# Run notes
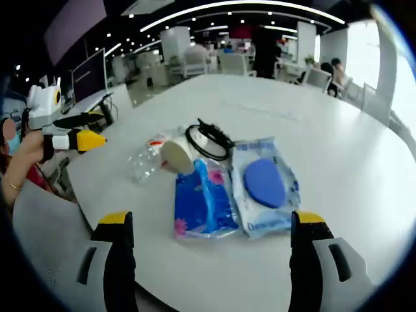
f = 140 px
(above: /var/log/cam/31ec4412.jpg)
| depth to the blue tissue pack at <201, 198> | 19.7cm. |
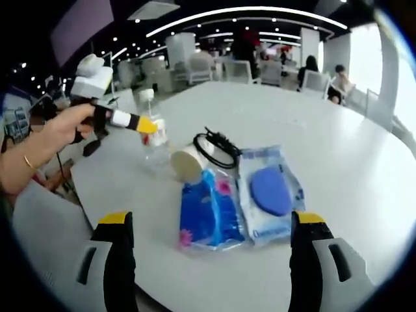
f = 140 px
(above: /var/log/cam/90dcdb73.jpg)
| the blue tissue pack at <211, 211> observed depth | 18.5cm. |
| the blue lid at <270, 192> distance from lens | 21.9cm. |
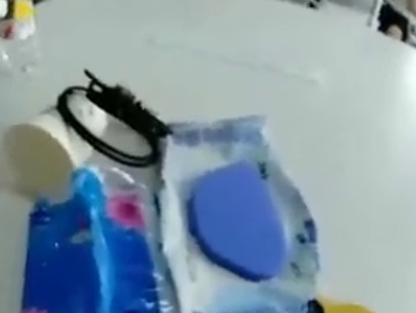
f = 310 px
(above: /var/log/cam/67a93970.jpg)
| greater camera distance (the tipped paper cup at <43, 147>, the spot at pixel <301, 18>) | The spot at pixel <301, 18>. |
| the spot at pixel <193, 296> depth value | 17.6cm. |
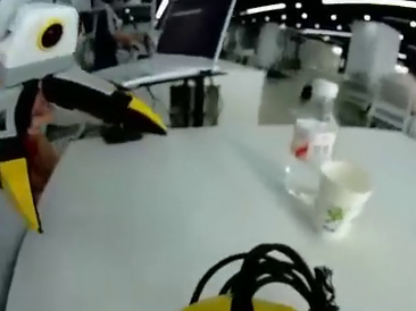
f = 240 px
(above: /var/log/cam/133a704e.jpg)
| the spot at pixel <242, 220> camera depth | 29.4cm. |
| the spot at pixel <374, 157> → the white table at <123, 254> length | 59.1cm. |
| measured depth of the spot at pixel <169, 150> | 47.5cm. |
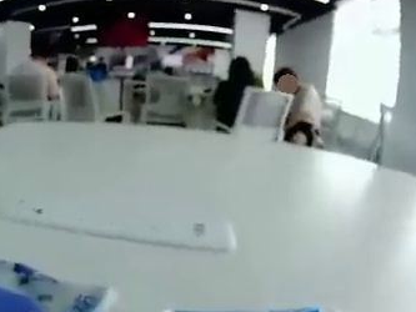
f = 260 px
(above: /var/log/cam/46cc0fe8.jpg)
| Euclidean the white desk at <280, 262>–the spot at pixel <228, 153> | 38.7cm. |
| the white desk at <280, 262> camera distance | 25.3cm. |
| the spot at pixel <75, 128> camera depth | 74.8cm. |
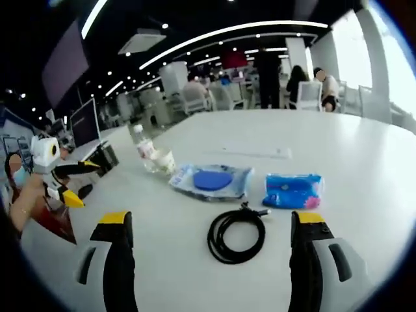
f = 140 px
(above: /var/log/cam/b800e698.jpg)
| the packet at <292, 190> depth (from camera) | 25.1cm. |
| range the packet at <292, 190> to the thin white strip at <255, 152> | 20.9cm. |
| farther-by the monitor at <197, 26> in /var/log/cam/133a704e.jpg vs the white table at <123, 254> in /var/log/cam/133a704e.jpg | 38.4cm. |
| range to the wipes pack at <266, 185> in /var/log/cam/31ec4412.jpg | 22.1cm. |
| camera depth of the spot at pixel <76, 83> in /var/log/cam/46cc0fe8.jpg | 205.9cm. |
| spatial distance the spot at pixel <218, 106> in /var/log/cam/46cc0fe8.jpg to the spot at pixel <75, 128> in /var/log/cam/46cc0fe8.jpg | 163.3cm. |
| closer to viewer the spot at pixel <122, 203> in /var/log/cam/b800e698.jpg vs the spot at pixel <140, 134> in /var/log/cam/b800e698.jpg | The spot at pixel <122, 203> in /var/log/cam/b800e698.jpg. |
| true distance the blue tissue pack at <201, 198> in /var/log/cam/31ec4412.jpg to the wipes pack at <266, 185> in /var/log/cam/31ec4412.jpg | 11.4cm. |
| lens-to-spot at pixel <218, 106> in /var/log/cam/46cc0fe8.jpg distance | 227.0cm. |
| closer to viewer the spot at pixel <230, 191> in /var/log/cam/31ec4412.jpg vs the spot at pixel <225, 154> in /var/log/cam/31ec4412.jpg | The spot at pixel <230, 191> in /var/log/cam/31ec4412.jpg. |
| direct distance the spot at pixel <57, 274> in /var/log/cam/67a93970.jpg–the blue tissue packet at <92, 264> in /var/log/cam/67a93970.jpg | 2.7cm. |
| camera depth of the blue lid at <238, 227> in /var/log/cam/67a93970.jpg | 22.6cm. |
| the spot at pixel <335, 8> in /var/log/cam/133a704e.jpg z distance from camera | 404.0cm. |
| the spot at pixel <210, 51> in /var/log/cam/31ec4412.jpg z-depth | 254.8cm. |
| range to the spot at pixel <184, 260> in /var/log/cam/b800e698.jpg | 18.7cm. |
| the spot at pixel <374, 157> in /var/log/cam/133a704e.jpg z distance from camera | 50.8cm. |
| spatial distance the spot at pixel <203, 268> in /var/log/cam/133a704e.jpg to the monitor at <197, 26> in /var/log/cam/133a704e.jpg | 62.5cm. |
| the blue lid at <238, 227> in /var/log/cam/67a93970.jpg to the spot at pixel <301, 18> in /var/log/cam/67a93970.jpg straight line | 74.4cm. |
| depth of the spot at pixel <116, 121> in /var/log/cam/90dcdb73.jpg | 16.9cm. |
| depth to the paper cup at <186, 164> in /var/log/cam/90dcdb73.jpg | 25.2cm. |
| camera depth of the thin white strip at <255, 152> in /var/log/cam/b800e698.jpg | 44.2cm. |
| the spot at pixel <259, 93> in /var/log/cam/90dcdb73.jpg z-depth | 71.3cm. |
